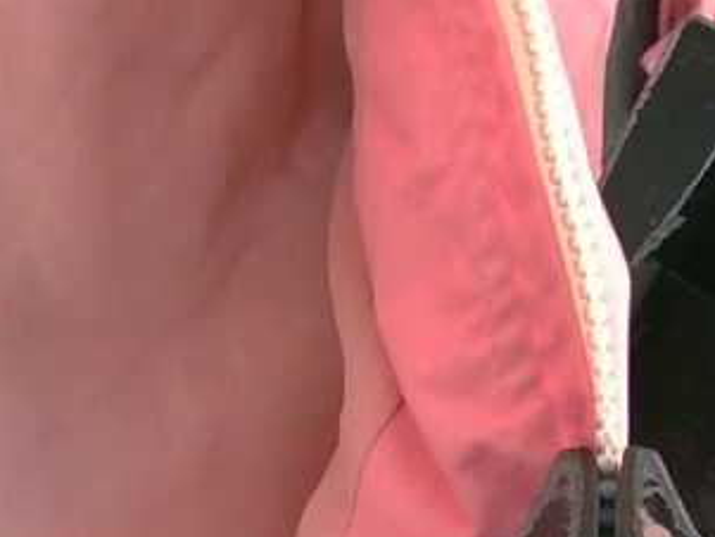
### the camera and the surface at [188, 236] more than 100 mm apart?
Yes.

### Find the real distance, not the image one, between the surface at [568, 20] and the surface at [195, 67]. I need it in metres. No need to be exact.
About 0.18 m apart.

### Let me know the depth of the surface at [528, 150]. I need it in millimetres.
The camera is 154 mm from the surface at [528, 150].

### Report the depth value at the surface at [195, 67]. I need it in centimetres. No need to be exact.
I'd estimate 26 cm.

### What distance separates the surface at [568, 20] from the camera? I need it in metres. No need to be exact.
It's roughly 0.39 m from the lens.

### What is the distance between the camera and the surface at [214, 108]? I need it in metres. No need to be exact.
I'd say 0.26 m.

